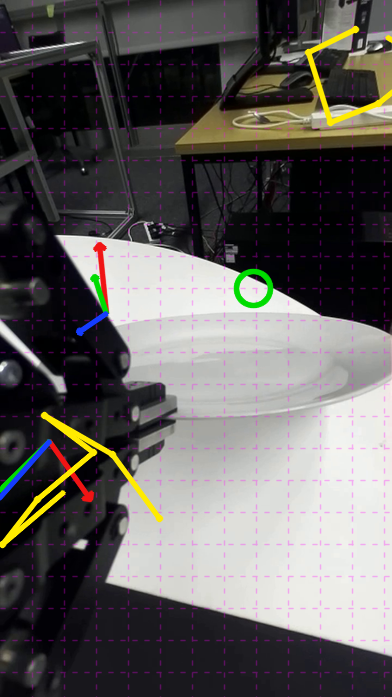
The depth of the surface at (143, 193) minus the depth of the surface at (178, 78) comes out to -0.59 m.
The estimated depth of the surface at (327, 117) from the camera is 0.83 m.
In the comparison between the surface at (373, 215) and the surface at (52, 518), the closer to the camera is the surface at (52, 518).
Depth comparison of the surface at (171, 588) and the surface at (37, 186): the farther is the surface at (37, 186).
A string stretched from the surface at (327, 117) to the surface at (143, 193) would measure 2.10 m.
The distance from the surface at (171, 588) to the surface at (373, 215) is 1.18 m.
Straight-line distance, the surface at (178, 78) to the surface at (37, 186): 1.87 m.
